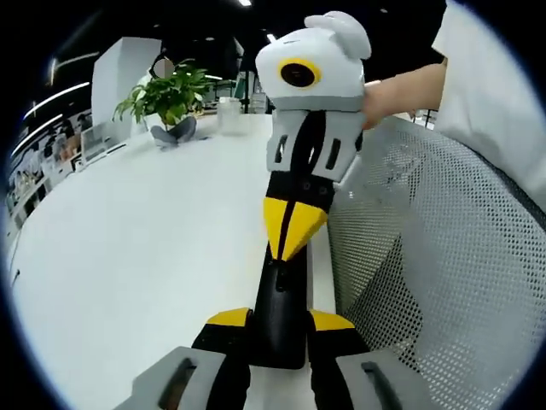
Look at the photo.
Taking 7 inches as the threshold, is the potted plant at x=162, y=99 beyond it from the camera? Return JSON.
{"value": true}
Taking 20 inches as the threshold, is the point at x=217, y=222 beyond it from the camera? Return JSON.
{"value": false}
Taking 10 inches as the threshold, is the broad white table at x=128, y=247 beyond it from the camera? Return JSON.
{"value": false}
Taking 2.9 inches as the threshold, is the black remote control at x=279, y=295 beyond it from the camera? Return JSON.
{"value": true}
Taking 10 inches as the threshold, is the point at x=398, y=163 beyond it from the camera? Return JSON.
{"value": false}
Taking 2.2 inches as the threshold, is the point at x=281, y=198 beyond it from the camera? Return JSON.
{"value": true}
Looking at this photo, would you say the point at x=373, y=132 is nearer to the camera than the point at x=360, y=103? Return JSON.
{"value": false}
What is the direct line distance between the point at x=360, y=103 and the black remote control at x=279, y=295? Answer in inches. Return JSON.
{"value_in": 5.9}
